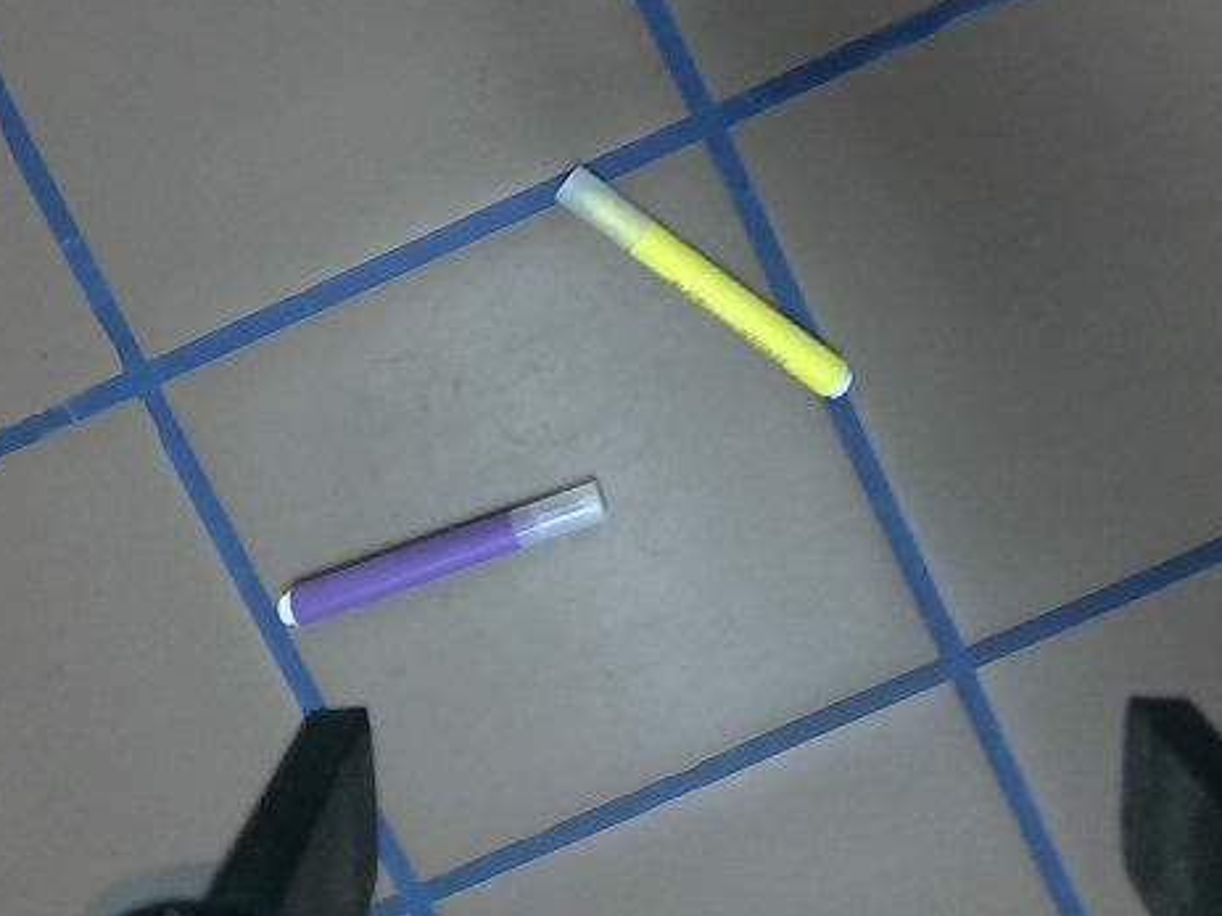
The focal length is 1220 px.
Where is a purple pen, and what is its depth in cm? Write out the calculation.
Position in the image: (529, 523)
Edge pixels: (278, 611), (600, 499)
Size in pixels = √((600 − 278)² + (611 − 499)²) = 341 px
Physical size ≈ 13.4 cm
Depth = focal length × physical size ÷ size in pixels = 1220 × 13.4 ÷ 341 = 47.9 cm
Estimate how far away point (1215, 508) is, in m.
0.485
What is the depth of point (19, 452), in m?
0.482
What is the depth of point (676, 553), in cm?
48.7
